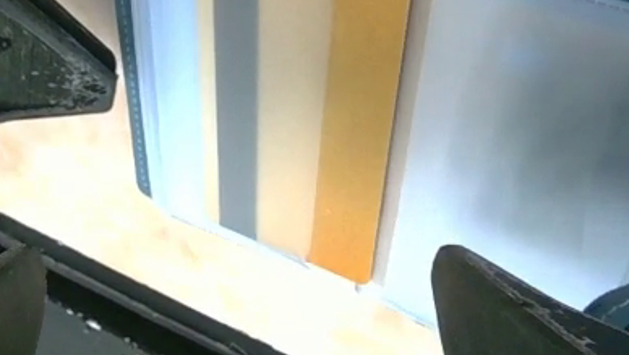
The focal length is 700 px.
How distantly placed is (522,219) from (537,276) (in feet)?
0.052

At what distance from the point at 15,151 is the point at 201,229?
0.308 ft

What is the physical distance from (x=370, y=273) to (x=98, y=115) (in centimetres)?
10.6

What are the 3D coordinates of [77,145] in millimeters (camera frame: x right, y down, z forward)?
(-86, -12, 246)

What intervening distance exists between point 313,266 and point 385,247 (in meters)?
0.030

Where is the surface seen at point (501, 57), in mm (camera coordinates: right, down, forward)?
(39, -25, 149)

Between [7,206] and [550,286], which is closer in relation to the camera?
[550,286]

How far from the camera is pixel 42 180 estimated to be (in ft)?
0.887

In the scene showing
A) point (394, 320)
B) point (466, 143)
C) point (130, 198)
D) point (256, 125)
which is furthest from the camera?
point (130, 198)

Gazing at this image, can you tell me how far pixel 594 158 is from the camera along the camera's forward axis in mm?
151

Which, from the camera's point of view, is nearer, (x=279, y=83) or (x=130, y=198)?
(x=279, y=83)

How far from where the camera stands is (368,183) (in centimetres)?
18.0

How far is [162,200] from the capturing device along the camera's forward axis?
228 mm

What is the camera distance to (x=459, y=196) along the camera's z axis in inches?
6.72

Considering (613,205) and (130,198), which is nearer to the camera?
(613,205)

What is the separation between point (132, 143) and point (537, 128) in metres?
0.134

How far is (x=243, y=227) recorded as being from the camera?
215 millimetres

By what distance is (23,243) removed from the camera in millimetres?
311

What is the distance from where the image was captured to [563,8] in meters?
0.139

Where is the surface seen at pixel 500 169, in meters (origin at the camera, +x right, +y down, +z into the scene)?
(0.041, -0.002, 0.162)

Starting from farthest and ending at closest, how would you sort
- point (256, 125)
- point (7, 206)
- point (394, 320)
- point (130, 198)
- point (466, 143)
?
point (7, 206) → point (130, 198) → point (394, 320) → point (256, 125) → point (466, 143)

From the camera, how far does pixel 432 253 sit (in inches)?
7.19
